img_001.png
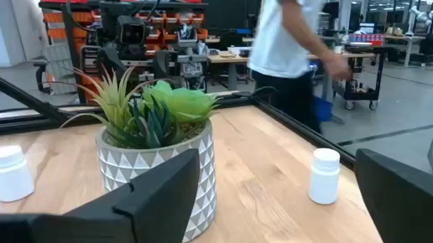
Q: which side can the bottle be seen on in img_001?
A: right
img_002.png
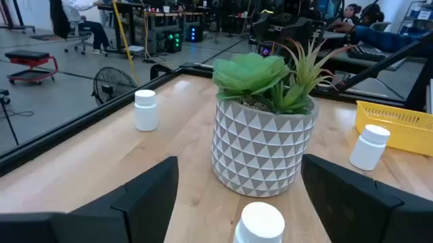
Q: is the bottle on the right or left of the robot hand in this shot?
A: left
